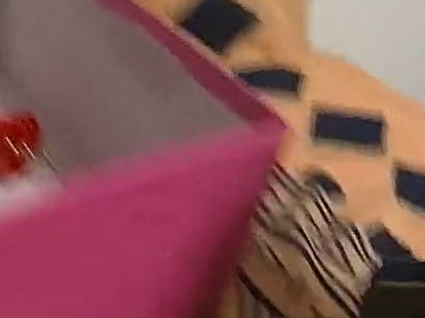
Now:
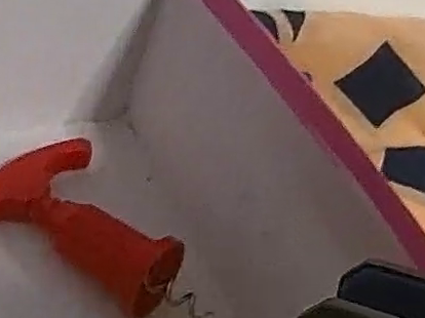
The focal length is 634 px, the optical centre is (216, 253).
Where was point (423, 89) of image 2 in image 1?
[257, 20]
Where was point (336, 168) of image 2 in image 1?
[119, 20]
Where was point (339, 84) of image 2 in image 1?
[182, 24]
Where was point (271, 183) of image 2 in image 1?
[89, 55]
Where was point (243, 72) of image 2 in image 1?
out of view
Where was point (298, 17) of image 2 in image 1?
out of view
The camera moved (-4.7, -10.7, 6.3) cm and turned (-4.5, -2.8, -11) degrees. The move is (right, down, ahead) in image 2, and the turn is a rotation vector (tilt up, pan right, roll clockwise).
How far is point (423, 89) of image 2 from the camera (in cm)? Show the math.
Match in image 1: (257, 20)
Lens distortion: too large to triangulate
Estimated depth ~ 42.5 cm
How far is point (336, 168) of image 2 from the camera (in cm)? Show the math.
Match in image 1: (119, 20)
Lens distortion: too large to triangulate
Estimated depth ~ 20.5 cm
